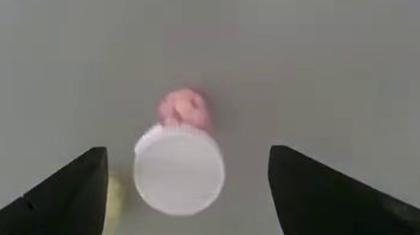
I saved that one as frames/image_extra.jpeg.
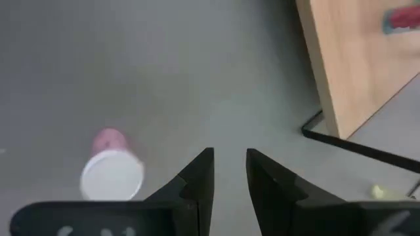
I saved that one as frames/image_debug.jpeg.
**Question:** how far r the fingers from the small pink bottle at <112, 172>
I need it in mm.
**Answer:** 57 mm

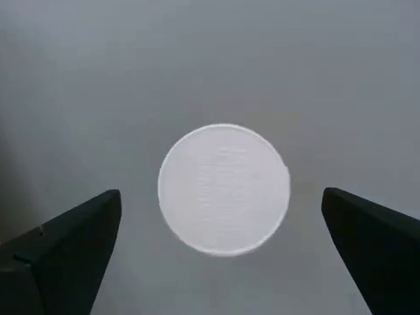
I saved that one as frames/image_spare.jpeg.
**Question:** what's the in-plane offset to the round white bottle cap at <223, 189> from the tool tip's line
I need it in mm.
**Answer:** left 3 mm, then up 13 mm

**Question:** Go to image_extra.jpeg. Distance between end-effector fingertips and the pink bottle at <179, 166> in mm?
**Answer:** 6 mm

